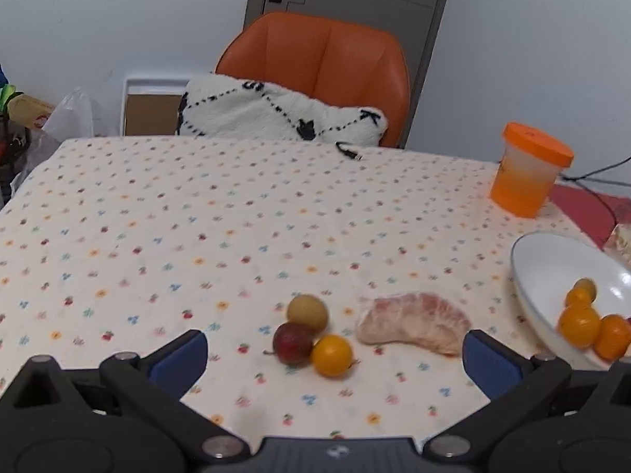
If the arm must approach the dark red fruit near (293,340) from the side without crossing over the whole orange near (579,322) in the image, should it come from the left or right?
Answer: left
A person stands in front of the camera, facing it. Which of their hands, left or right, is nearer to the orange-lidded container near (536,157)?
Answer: left
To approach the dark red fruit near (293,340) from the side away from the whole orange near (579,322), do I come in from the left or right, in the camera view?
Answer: left
